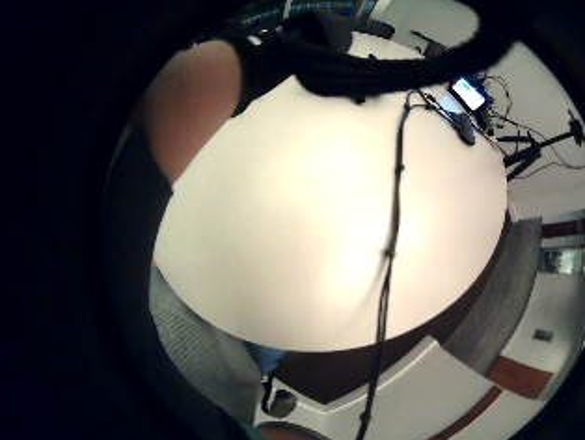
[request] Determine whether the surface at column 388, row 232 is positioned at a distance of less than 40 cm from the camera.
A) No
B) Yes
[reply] B)
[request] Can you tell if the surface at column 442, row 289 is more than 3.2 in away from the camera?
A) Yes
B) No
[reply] A)
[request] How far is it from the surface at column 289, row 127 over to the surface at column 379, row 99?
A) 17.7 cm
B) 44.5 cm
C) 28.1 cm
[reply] A)
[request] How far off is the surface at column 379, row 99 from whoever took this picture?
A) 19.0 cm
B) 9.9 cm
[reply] A)
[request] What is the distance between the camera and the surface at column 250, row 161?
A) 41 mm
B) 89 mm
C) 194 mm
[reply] C)
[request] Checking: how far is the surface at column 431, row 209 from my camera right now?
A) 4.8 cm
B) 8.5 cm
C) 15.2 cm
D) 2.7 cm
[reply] C)
